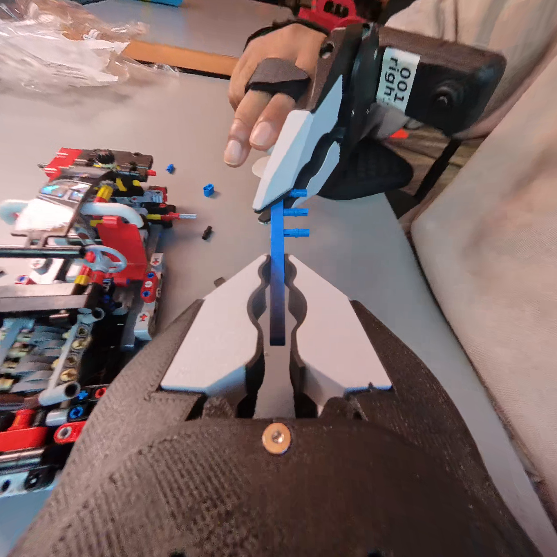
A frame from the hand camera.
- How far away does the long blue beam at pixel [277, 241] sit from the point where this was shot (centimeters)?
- 14.1 cm.
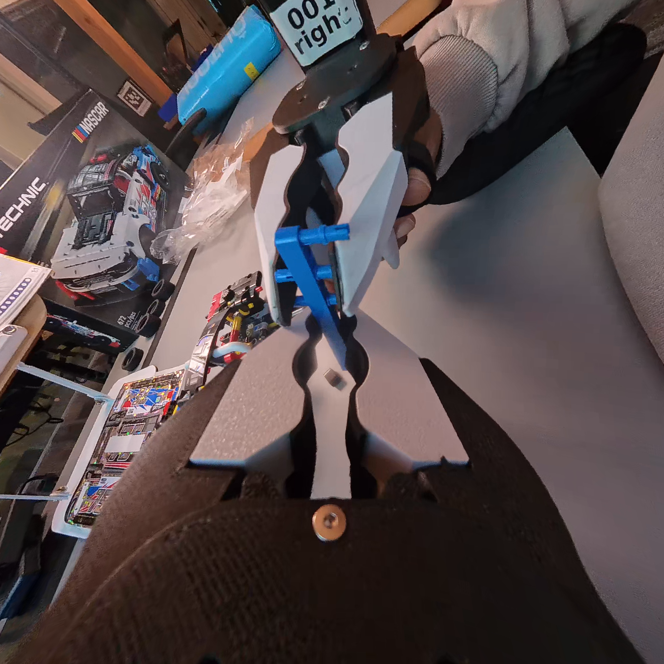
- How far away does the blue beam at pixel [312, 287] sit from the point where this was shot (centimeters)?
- 10.4 cm.
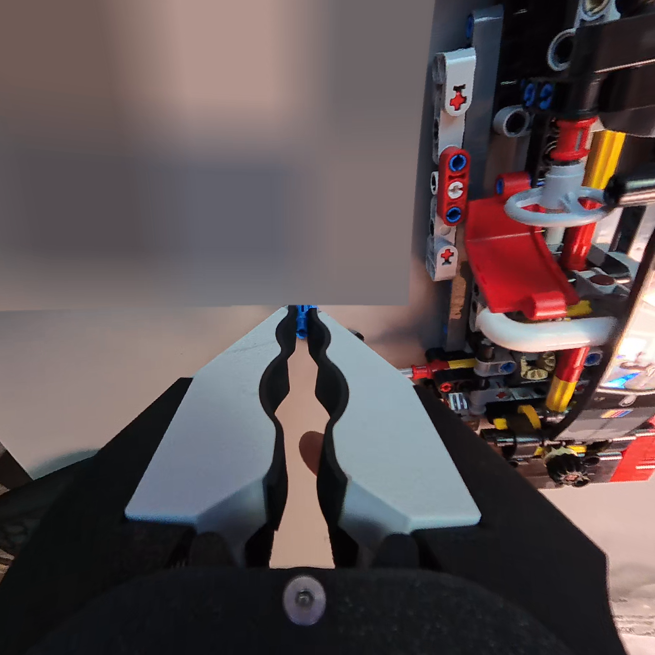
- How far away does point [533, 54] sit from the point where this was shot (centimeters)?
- 10.8 cm.
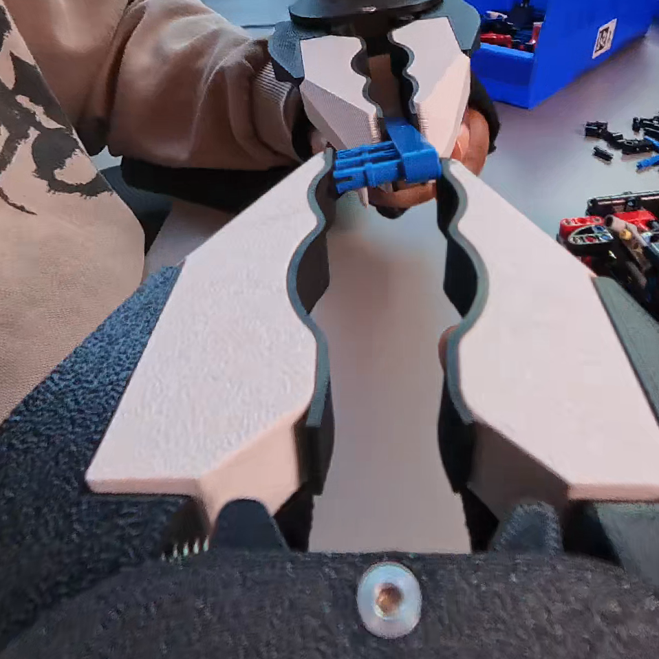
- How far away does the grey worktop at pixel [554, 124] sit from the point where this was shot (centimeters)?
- 41.0 cm.
